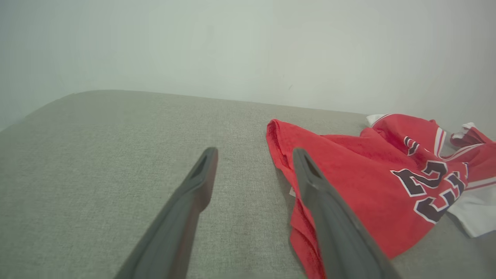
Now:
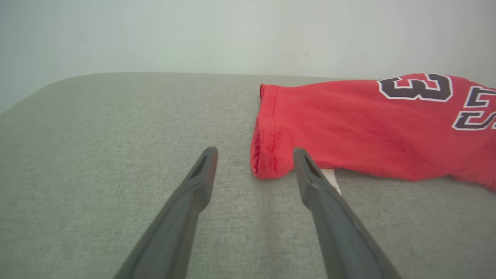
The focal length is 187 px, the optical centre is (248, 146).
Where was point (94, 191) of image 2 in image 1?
[120, 171]
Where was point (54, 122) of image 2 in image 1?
[82, 123]
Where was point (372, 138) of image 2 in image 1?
[324, 147]
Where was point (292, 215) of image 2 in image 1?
[263, 193]
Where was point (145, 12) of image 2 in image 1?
[158, 45]
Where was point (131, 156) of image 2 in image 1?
[147, 150]
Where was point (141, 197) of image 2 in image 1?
[155, 176]
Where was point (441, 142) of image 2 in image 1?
[373, 152]
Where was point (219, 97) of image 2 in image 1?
[215, 115]
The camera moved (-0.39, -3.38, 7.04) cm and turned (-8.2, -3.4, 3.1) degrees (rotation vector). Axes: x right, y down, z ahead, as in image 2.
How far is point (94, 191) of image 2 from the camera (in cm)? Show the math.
In image 1: (120, 171)
Lens distortion: too large to triangulate
Depth by eye ≈ 15.5 cm
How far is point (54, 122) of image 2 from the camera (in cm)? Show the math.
In image 1: (82, 123)
Lens distortion: too large to triangulate
Depth by eye ≈ 22.2 cm
